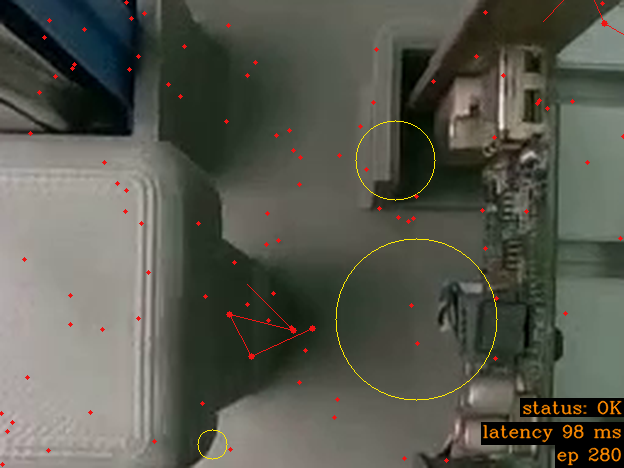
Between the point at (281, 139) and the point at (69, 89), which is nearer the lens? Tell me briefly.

The point at (69, 89), by the look of it.

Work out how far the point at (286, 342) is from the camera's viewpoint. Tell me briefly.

Estimated at 22 cm.

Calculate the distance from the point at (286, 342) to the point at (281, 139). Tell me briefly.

Around 5 cm.

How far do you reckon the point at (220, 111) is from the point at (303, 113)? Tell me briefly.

That's roughly 2 cm.

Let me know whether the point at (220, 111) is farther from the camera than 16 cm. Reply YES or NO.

YES

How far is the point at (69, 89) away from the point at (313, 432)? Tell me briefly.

Just about 9 cm.

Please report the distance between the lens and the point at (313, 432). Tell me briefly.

Depth: 21 cm.

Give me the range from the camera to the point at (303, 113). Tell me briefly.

I'd say 22 cm.

